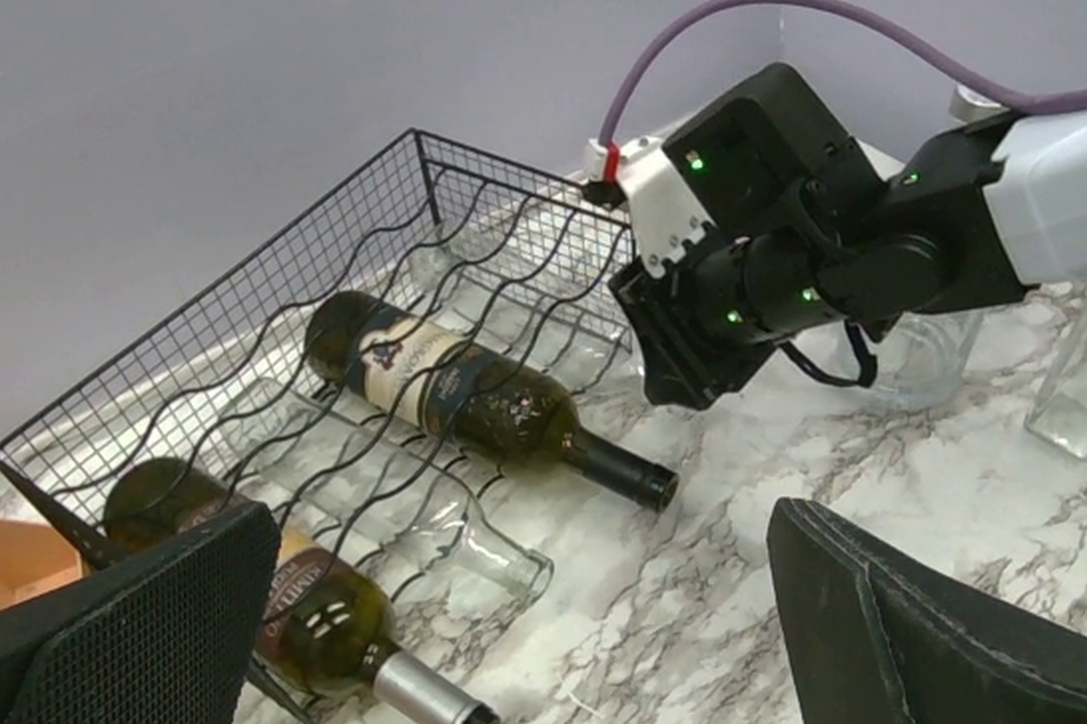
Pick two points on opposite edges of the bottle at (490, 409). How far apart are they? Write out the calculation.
Actual size ≈ 6.7 cm
Opposite edges: (472, 450), (513, 361)
Apparent size = √((513 - 472)² + (450 - 361)²) = 98 px
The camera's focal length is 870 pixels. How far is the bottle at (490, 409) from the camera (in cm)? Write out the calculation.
Distance from the camera = focal length × actual size / apparent size = 870 × 6.7 / 98 = 59.5 cm
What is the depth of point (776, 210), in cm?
40.0
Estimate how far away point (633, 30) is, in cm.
80.8
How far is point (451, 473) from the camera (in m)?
0.629
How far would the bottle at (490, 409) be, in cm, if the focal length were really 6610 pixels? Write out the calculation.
Distance from the camera = focal length × actual size / apparent size = 6610 × 6.7 / 98 = 451.9 cm
